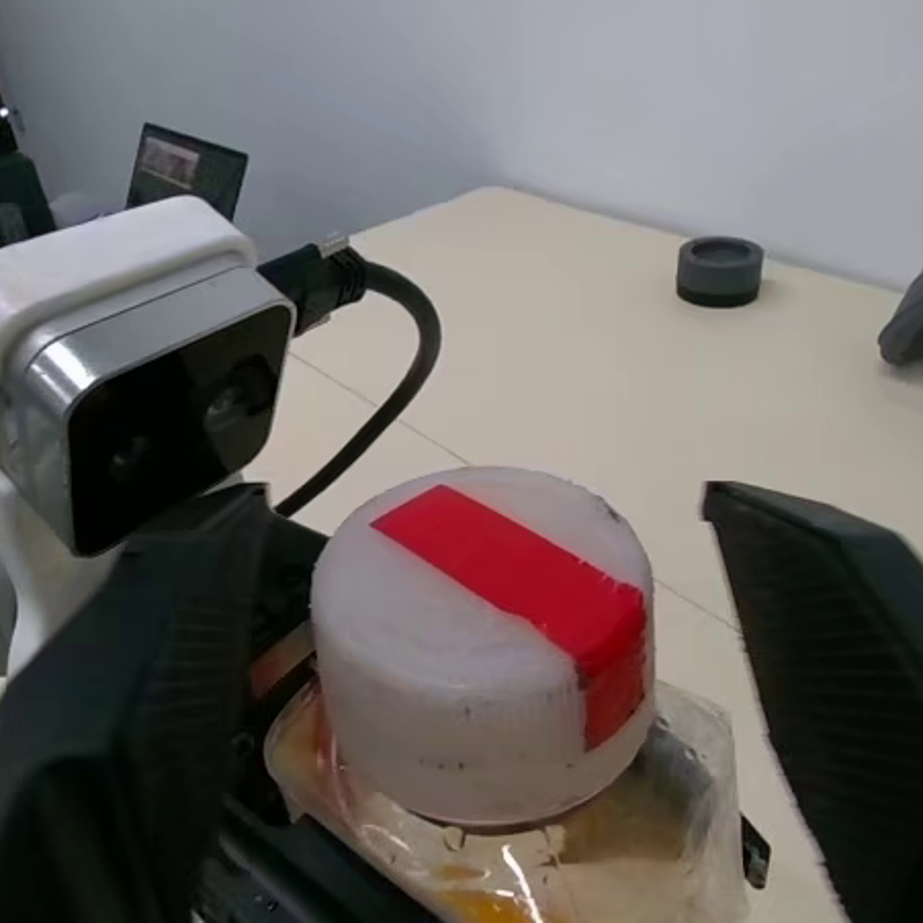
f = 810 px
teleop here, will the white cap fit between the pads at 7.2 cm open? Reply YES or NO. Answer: YES.
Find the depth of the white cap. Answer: 9.1 cm.
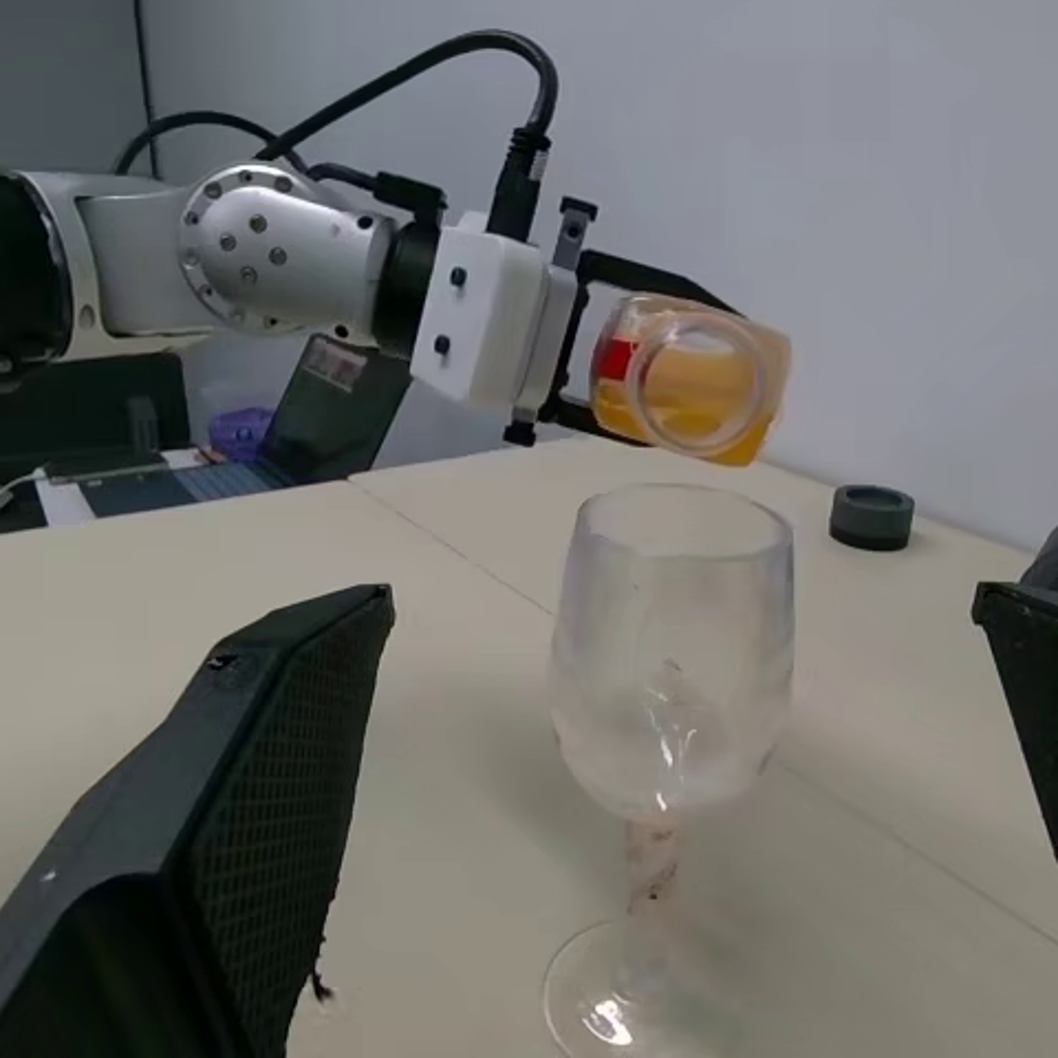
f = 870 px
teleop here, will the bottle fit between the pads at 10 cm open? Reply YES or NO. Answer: YES.
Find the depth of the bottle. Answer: 25.4 cm.
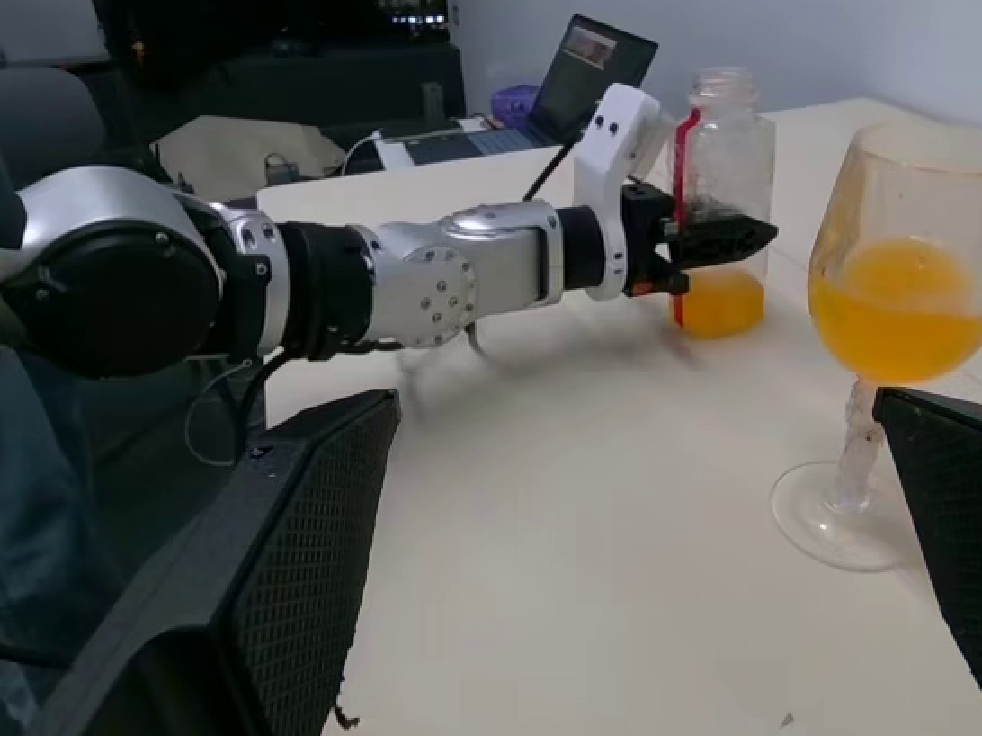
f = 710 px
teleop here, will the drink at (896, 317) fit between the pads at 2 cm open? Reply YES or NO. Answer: NO.
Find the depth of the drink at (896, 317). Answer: 22.2 cm.
